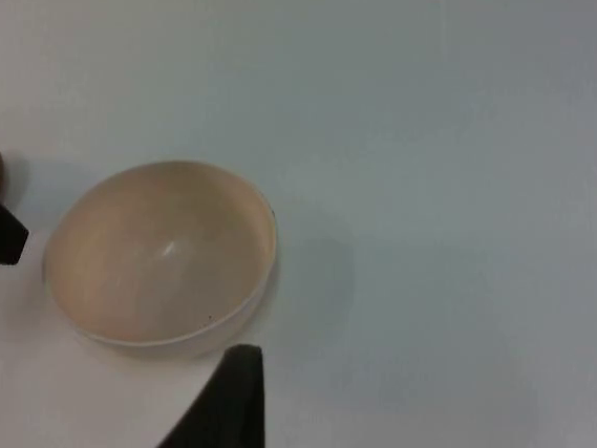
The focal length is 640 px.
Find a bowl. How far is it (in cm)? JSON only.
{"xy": [162, 255], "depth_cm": 47.3}
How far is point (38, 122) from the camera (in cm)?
58.4
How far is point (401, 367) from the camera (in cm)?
41.2
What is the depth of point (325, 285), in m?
0.455
